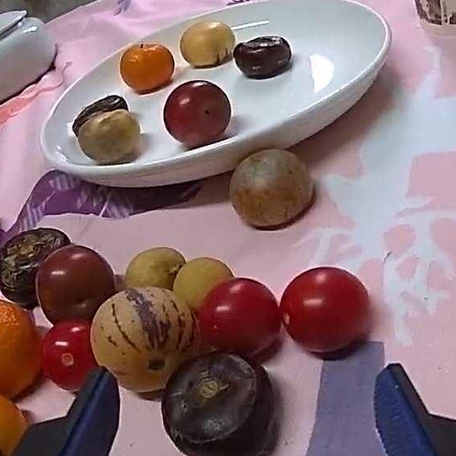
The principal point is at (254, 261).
1. Roughly where is the striped pale melon relative to the camera, in centimetres? Use x right, y up, z forward for the axes and give x, y, z.
(-3.7, -2.9, 17.2)
